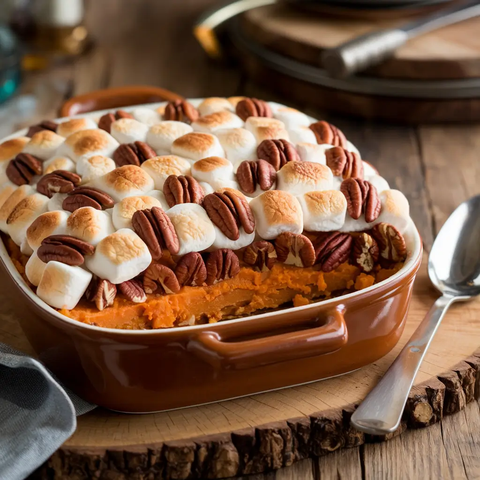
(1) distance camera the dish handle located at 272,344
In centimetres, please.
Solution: 55.4 cm
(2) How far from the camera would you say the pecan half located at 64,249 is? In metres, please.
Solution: 0.571 m
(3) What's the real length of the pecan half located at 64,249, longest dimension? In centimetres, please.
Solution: 2.9 cm
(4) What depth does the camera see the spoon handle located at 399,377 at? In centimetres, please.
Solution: 59.4 cm
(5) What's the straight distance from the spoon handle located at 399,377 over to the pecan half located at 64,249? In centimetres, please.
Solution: 18.6 cm
